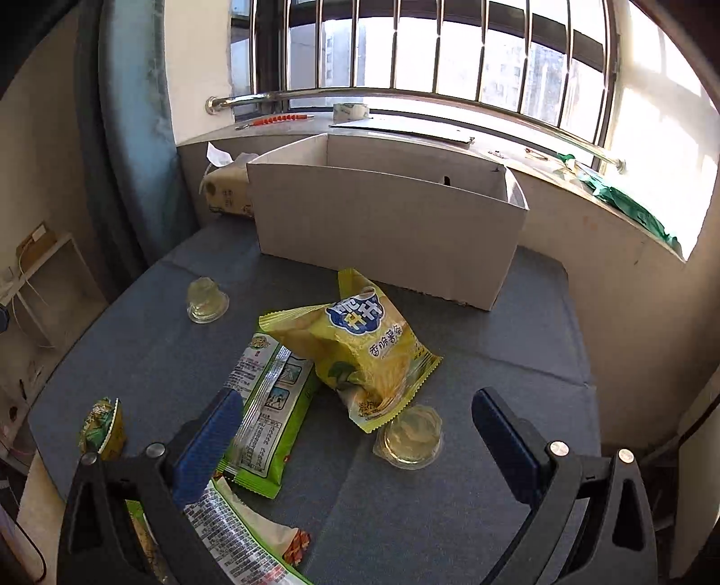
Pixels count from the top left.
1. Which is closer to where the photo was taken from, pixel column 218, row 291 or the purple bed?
purple bed not found
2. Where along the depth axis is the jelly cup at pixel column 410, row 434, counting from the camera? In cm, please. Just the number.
16.3
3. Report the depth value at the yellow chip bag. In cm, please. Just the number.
16.6
